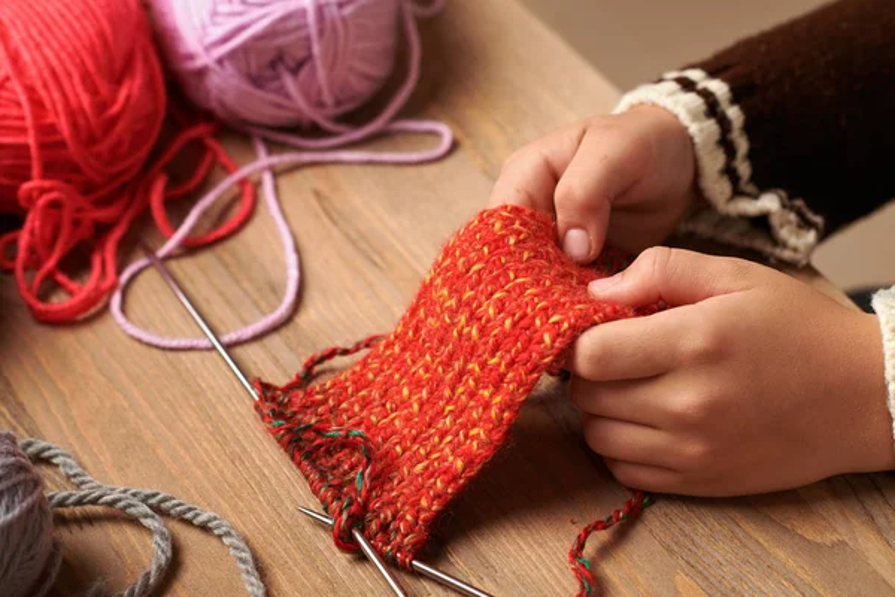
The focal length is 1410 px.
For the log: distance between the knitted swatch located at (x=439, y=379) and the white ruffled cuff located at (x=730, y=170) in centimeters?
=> 13
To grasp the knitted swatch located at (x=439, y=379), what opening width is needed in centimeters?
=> 8
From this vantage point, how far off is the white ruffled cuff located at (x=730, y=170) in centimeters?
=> 46
